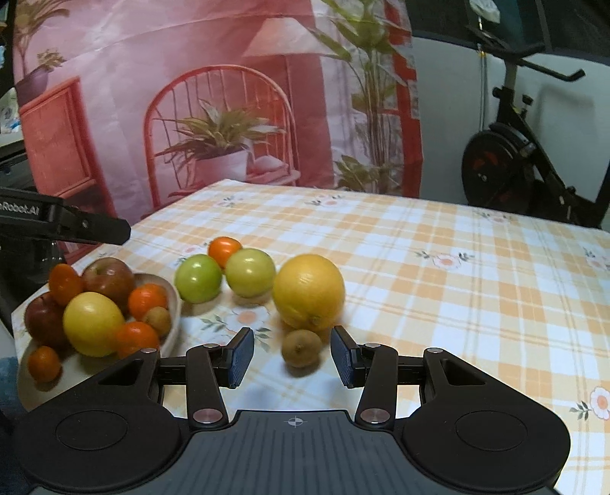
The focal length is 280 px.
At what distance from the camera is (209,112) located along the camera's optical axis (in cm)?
62.4

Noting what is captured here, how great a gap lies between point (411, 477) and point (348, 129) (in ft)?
2.93

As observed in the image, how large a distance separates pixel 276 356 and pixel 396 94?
0.93m

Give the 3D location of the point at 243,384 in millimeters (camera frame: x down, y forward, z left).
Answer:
(82, 184, 34)

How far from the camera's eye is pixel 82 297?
19.4 cm

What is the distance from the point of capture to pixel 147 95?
53.9 centimetres

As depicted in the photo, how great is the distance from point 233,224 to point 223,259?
139mm

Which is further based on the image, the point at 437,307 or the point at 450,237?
the point at 450,237

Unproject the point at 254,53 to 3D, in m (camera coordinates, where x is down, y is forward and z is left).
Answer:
(-0.553, 0.584, 0.098)

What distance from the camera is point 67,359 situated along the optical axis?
20.5 cm

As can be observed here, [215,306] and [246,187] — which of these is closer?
[215,306]

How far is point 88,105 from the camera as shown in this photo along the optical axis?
1.564 ft

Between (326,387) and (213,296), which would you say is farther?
(213,296)

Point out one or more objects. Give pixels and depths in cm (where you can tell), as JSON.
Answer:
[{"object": "small brown kiwi", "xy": [301, 353], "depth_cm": 17.8}, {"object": "mandarin", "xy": [224, 249]}, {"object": "plate", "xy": [174, 305], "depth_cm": 23.8}, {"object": "big yellow citrus", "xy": [309, 291], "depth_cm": 19.3}, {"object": "checked tablecloth", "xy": [439, 305], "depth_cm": 21.8}]

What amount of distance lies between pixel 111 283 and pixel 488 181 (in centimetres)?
140.4

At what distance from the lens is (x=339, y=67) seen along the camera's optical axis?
2.230 ft

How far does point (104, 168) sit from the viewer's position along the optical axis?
57.5 centimetres

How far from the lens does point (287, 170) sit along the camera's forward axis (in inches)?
31.07
